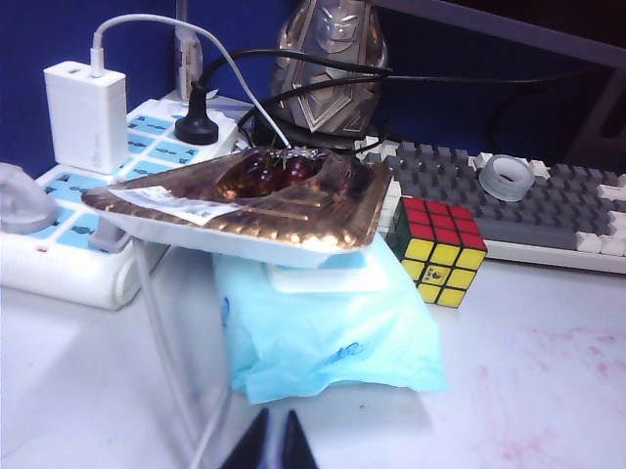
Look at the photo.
Q: Need depth of the spot at [579, 179] from the camera. Use inches. Answer in a sentence.
A: Along the camera's viewing axis, the spot at [579, 179] is 18.5 in out.
Q: What's the depth to the spot at [341, 357] (inches)? Answer in a sentence.
A: The camera sees the spot at [341, 357] at a depth of 9.2 in.
Q: What is the depth value of the spot at [413, 339] (inches)? Answer in a sentence.
A: The spot at [413, 339] lies at roughly 9.8 in from the camera.
Q: What is the true 3D distance from the spot at [341, 357] to the spot at [170, 186] (inches)? Answer in a sentence.
A: distance from the spot at [341, 357] to the spot at [170, 186] is roughly 5.1 in
